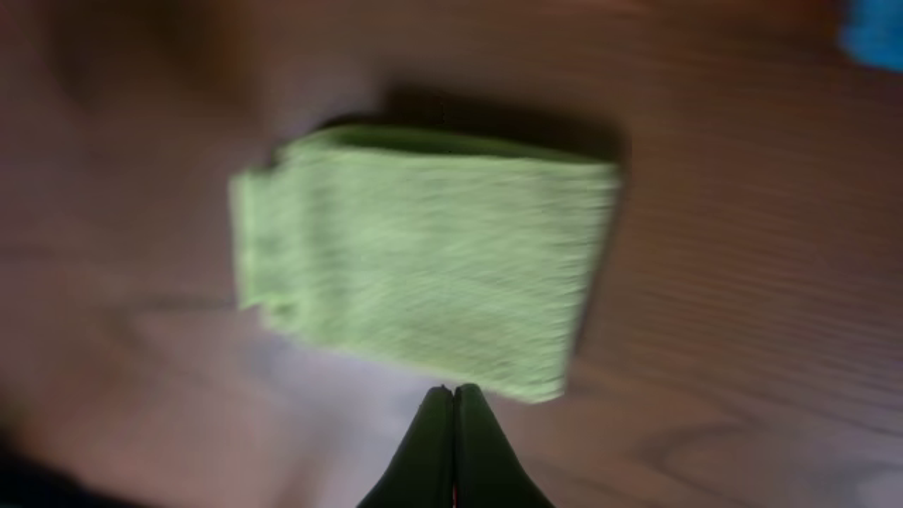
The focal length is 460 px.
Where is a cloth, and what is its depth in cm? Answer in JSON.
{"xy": [418, 233], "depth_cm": 20.4}
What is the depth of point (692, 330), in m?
0.229
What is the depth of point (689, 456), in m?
0.253
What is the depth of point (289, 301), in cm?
23.9
